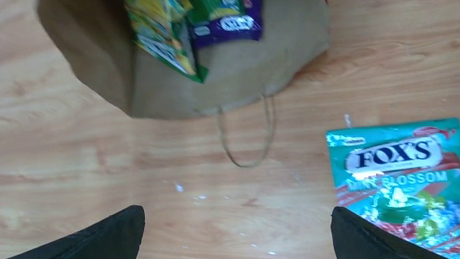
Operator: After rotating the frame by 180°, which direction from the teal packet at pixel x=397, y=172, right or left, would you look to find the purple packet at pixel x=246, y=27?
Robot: Right.
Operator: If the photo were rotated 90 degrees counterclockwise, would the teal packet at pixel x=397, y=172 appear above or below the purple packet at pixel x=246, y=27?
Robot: Above.
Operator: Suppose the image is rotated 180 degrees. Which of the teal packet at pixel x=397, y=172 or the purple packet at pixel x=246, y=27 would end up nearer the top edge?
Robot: The teal packet.
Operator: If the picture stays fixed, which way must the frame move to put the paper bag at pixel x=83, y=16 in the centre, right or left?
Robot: Left.
